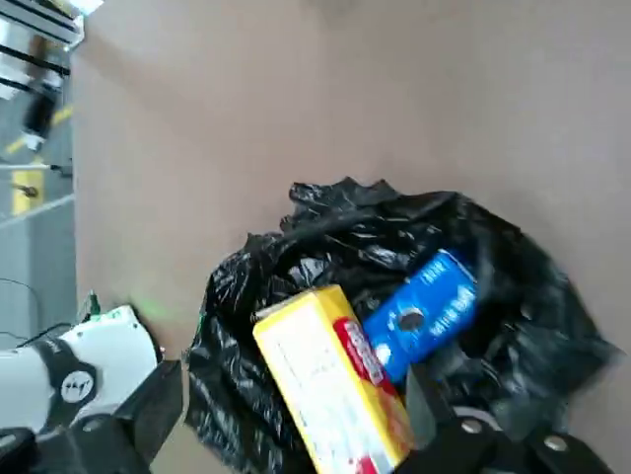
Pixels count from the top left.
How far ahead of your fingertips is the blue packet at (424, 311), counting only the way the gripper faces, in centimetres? 15.1 cm
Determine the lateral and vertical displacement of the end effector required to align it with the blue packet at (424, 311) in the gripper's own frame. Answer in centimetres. 9.2 cm to the right and 2.4 cm down
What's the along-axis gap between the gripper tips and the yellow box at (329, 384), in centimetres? 15.5 cm
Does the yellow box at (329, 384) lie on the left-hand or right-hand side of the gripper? Right
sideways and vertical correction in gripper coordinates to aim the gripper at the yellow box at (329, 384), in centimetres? 1.6 cm to the right and 8.9 cm down
